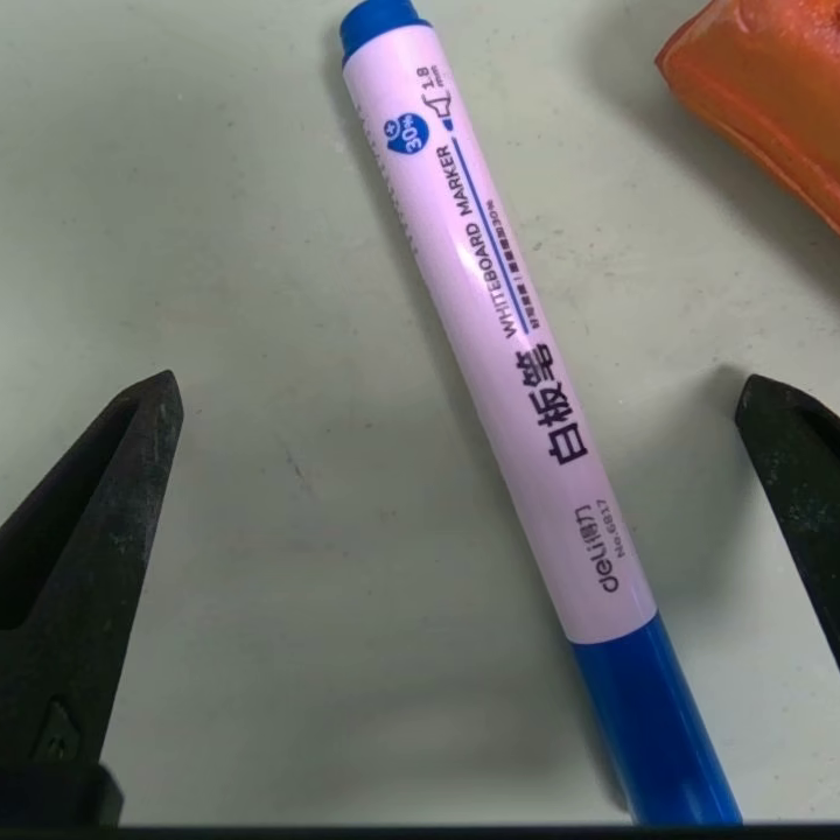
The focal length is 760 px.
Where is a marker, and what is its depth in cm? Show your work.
Position in the image: (400, 79)
Edges: (488, 436), (578, 401)
Apparent span = √((578 − 488)² + (436 − 401)²) = 97 px
Physical span ≈ 1.5 cm
Distance from the camera = focal length × physical span / apparent span = 760 × 1.5 / 97 = 11.8 cm
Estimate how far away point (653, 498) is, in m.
0.130
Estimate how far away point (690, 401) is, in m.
0.128
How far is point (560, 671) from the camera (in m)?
0.133
